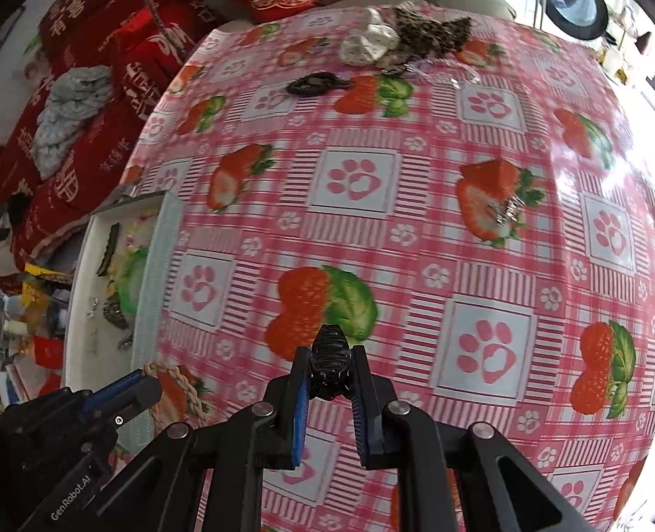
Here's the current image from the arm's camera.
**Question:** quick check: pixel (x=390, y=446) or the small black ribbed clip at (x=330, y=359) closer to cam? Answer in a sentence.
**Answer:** Pixel (x=390, y=446) is the nearer one.

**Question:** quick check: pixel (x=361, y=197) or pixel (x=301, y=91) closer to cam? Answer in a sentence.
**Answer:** Pixel (x=361, y=197) is the nearer one.

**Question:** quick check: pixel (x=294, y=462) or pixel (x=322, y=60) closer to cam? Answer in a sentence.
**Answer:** Pixel (x=294, y=462) is the nearer one.

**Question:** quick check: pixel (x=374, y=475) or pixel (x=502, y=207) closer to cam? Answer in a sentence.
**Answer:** Pixel (x=374, y=475) is the nearer one.

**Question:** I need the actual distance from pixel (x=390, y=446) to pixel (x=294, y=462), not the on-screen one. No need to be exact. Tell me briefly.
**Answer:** 3 centimeters

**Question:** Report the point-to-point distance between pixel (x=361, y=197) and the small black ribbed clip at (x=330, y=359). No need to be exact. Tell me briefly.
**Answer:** Best guess: 16 centimeters.

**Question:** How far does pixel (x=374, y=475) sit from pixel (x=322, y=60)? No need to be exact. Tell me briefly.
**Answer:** Around 47 centimeters.

